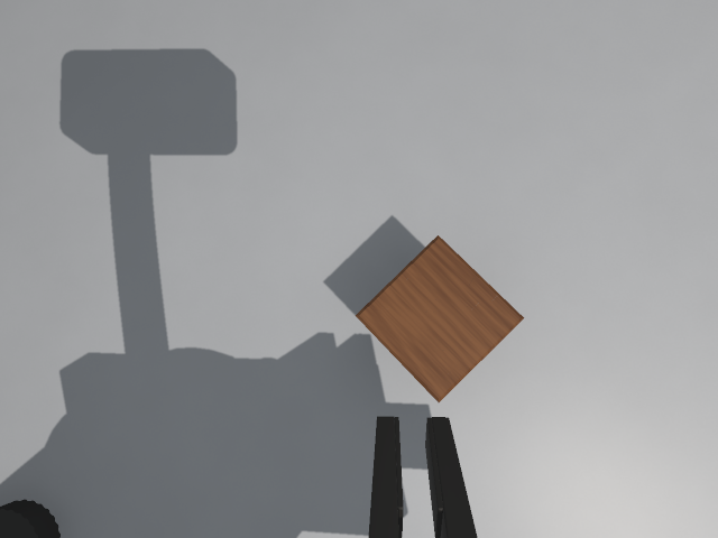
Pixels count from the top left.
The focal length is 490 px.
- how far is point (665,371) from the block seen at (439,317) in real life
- about 100 mm
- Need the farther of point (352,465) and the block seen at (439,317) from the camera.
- point (352,465)
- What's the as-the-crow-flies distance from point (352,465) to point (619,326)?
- about 121 mm
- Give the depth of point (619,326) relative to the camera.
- about 194 mm
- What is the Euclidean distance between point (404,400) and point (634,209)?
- about 123 mm
